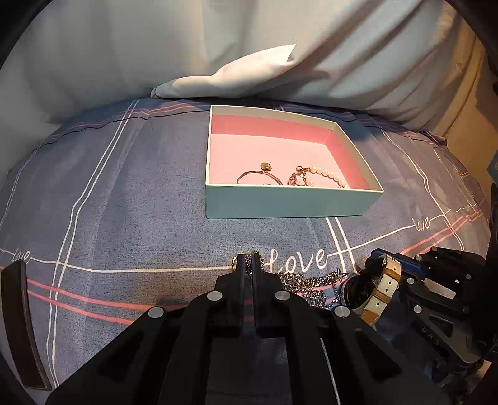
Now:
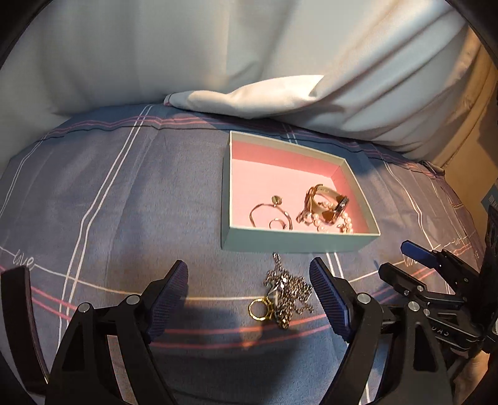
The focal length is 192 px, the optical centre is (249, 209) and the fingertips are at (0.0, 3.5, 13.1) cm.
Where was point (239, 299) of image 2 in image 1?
[225, 268]
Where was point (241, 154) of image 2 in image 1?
[226, 127]
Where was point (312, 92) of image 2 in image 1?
[289, 57]
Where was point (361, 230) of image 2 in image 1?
[361, 187]
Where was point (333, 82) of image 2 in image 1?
[310, 43]
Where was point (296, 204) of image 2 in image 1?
[287, 169]
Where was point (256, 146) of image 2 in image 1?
[240, 118]
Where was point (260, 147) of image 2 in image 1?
[245, 118]
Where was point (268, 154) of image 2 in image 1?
[254, 124]
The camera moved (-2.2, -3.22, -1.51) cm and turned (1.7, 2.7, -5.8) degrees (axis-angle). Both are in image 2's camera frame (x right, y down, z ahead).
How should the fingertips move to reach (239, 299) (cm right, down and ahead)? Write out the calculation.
Match in image 1: (225, 268)
Lens distortion: small
Corrected for the turn = (225, 268) rotated by (-1.7, -2.7, 5.8) degrees = (209, 272)
Parallax in x = 209 − 239 = -30 px
Pixels from centre = 209 − 249 = -40 px
Depth = (focal length × move right − pixels from centre × move ahead) / parallax = (192 × (-2.2) − (-40) × (-1.51)) / (-30) = (-422.4 − 60.4) / (-30) = -482.8 / (-30) = 16.1 cm
Right of the camera ≈ -0.9 cm
Down from the camera ≈ 8.2 cm
Offset = (right, down, depth) − fingertips = (-0.9, 8.2, 16.1) − (0.0, 3.5, 13.1) = (-0.9, 4.7, 3.0) cm
Would the fingertips close on that exact spot? no
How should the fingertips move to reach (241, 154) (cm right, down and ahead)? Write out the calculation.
Match in image 1: (226, 127)
Lens distortion: too large to triangulate
Estimated depth ≈ 27.3 cm
Right of the camera ≈ -1.1 cm
Down from the camera ≈ -8.0 cm
Offset = (right, down, depth) − fingertips = (-1.1, -8.0, 27.3) − (0.0, 3.5, 13.1) = (-1.1, -11.5, 14.2) cm
Would the fingertips close on that exact spot? no
